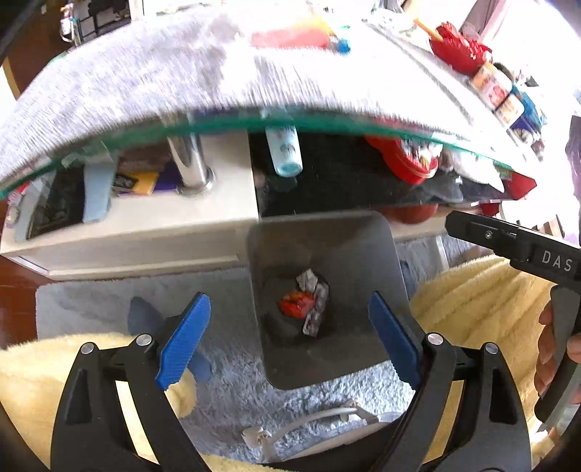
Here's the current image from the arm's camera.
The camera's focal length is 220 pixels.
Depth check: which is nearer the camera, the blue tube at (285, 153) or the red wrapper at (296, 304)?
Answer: The red wrapper is closer to the camera.
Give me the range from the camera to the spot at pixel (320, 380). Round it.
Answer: It's about 20 centimetres away.
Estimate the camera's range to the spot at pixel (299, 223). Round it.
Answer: The camera is 27 centimetres from the spot at pixel (299, 223).
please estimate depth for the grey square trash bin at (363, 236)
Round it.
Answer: Depth: 28 centimetres.
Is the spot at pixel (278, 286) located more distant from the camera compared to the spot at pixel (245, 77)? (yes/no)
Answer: Yes.
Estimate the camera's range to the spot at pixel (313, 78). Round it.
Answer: 14 centimetres, roughly.
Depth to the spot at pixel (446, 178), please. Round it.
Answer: 41 centimetres from the camera.
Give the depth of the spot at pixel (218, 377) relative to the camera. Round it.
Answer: Its depth is about 36 centimetres.
